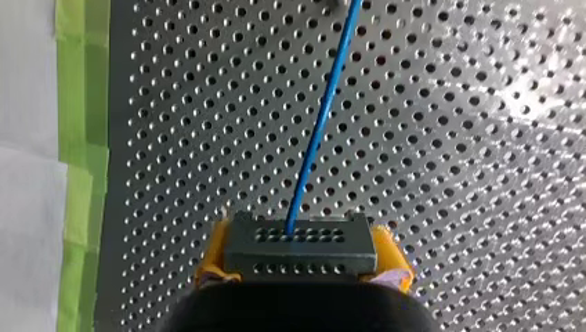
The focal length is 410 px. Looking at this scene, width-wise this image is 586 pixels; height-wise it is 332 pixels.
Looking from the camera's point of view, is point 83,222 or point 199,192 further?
point 83,222

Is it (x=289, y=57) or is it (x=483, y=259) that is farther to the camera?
(x=483, y=259)

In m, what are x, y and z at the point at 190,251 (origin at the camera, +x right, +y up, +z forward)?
(-0.104, -0.073, 0.413)

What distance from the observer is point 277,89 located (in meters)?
0.36

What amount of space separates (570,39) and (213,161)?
1.004 feet

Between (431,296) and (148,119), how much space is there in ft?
1.01

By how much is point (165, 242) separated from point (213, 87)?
162mm

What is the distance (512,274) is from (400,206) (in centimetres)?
11.6

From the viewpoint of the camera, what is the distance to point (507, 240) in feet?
1.20

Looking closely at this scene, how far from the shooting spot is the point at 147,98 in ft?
1.23

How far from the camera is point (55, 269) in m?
0.44

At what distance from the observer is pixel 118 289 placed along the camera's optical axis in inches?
17.23

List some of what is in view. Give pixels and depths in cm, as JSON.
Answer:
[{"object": "perforated metal counter", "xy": [448, 172], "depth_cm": 35.6}]

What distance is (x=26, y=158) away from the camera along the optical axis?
16.15 inches

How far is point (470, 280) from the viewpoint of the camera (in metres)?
0.39

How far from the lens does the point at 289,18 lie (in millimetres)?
343

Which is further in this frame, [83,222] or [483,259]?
[83,222]

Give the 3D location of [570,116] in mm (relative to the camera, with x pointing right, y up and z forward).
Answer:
(219, 48, 332)
